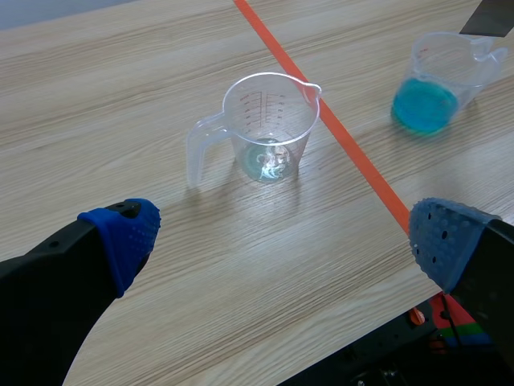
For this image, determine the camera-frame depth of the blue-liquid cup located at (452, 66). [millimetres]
392 millimetres
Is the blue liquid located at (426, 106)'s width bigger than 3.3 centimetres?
Yes
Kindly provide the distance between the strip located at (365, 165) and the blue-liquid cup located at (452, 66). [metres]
0.170 metres
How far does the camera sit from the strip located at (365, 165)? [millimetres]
384 millimetres
